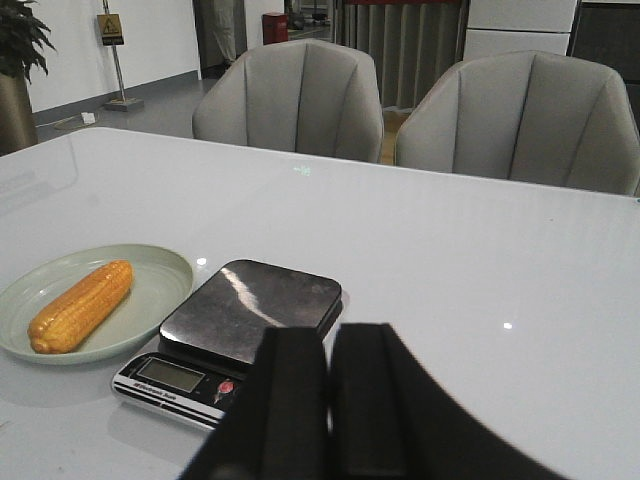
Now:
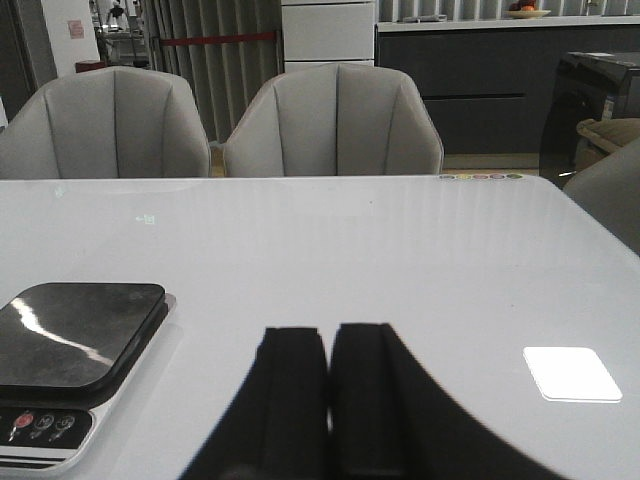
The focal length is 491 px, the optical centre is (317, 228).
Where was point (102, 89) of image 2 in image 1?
[293, 62]
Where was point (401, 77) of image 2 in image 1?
[608, 74]
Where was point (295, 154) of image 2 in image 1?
[469, 144]
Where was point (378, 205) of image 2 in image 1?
[559, 224]
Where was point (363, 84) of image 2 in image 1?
[561, 77]
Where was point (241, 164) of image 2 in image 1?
[412, 149]
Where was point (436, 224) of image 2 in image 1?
[626, 260]
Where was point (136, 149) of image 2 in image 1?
[315, 121]
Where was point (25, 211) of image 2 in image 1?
[223, 177]
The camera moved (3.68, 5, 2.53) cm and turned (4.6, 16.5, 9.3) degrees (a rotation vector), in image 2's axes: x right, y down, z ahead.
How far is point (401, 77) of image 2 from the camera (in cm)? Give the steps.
In image 1: (608, 74)
Lens distortion: small
Without the rotation = (608, 74) rotated by (-4.6, -16.5, -9.3) degrees = (416, 102)
Disparity in y = 102 − 77 = 25 px
Pixels from centre = 102 − 228 = -126 px
Depth = (focal length × move down − pixels from centre × move ahead) ÷ disparity = (491 × 5 − (-126) × 2.53) ÷ 25 = (2455 − (-318.78)) ÷ 25 = 2773.78 ÷ 25 = 111.0 cm
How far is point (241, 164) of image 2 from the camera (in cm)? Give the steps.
In image 1: (412, 149)
Lens distortion: small
Without the rotation = (412, 149) rotated by (-4.6, -16.5, -9.3) degrees = (259, 187)
Disparity in y = 187 − 164 = 23 px
Pixels from centre = 187 − 228 = -41 px
Depth = (focal length × move down − pixels from centre × move ahead) ÷ disparity = (491 × 5 − (-41) × 2.53) ÷ 23 = (2455 − (-103.73)) ÷ 23 = 2558.73 ÷ 23 = 111.2 cm
